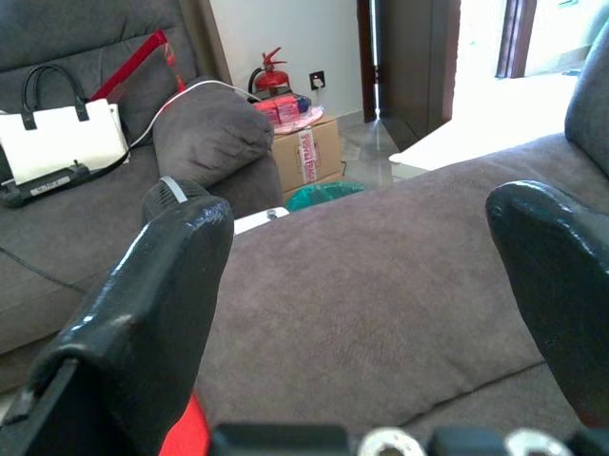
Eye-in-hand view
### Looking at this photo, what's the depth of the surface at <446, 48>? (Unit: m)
Maybe 1.088 metres.

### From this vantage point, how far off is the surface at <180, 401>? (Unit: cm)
7.3 centimetres, roughly.

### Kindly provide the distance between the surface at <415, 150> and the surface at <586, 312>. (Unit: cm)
Looks like 104.5 centimetres.

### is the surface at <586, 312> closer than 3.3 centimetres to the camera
no

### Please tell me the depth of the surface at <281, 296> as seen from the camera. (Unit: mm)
It's roughly 393 millimetres from the lens.

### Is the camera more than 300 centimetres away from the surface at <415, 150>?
no

